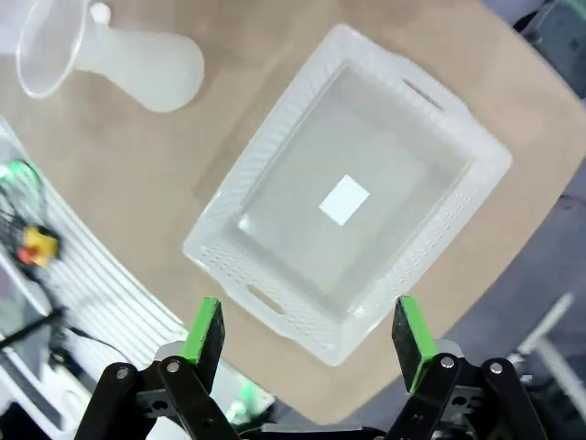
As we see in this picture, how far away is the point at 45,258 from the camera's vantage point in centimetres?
61.9

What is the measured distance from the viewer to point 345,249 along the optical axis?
1.301ft

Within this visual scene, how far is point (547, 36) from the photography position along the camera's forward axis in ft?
2.034

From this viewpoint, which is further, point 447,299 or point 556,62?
point 556,62

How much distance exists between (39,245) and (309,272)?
25.22 inches

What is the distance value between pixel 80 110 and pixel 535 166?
0.659 m

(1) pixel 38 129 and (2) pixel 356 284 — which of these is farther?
(1) pixel 38 129

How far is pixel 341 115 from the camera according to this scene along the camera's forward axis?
1.205 ft

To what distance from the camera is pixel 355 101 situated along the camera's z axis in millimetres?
361

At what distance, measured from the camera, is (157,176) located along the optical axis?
422 mm

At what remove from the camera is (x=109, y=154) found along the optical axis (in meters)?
0.430

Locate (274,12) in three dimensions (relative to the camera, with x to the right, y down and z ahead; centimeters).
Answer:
(-2.6, -26.6, 35.3)

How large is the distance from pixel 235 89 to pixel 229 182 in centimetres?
13.6

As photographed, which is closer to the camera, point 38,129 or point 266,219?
point 266,219

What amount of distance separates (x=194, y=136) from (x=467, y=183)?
1.100 feet

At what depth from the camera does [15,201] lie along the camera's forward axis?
66.2cm

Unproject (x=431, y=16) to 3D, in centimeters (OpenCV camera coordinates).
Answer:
(16.7, -25.6, 32.3)
